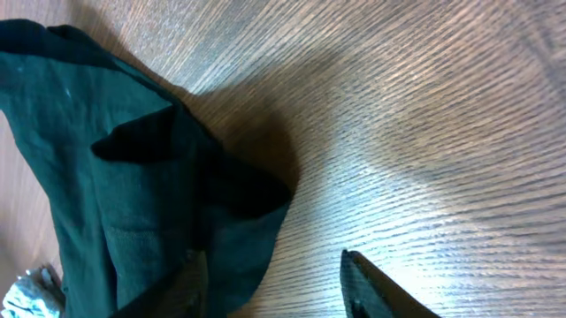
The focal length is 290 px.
Estimate how far from the lens the black fabric at pixel column 157, row 199 is.
A. 6.6 centimetres
B. 10.0 centimetres
-> B.
Is the black fabric at pixel column 157, row 199 positioned to the left or right of the gripper in this frame?
A. left
B. right
-> A.
Find how much the black fabric at pixel column 157, row 199 is above or below the end effector axis, per the wrist camera. Use cm.
-> Up by 1.6 centimetres
